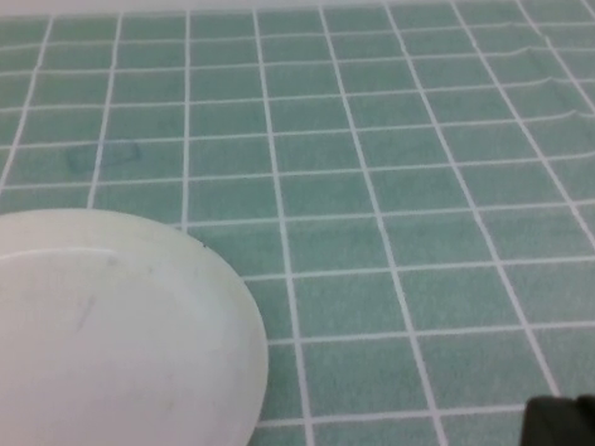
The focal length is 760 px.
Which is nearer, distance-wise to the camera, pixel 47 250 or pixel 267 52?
pixel 47 250

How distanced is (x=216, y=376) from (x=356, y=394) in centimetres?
5.6

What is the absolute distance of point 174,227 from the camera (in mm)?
374

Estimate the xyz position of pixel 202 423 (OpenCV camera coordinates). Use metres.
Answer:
(-0.036, 0.076, 0.284)

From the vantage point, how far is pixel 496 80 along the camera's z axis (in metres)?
0.482

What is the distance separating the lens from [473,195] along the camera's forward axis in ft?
1.305

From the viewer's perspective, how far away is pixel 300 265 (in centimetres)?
35.6

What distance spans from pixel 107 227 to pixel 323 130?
0.145 metres

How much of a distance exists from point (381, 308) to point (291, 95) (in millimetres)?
176

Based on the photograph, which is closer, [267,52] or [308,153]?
[308,153]

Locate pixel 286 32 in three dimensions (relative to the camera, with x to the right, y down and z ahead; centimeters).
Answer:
(-0.7, -13.0, 52.1)

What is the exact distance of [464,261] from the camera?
361 mm

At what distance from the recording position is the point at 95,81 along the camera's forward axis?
46.8 centimetres

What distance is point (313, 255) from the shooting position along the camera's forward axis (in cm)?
36.1

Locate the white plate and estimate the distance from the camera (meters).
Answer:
(51, 368), 0.304 meters

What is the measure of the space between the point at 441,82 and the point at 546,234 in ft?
0.461

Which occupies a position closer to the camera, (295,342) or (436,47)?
(295,342)

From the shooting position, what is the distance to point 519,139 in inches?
17.14
